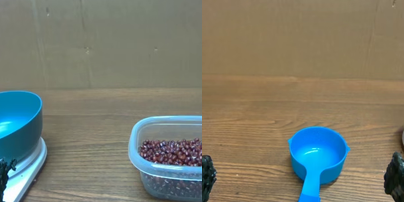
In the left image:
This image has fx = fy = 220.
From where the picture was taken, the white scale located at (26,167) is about 34 centimeters away.
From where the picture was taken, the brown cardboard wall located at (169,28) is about 54 centimeters away.
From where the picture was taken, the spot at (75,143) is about 43 centimeters away.
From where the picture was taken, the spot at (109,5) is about 55 centimeters away.
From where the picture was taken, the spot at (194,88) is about 58 centimeters away.
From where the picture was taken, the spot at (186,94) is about 56 centimeters away.
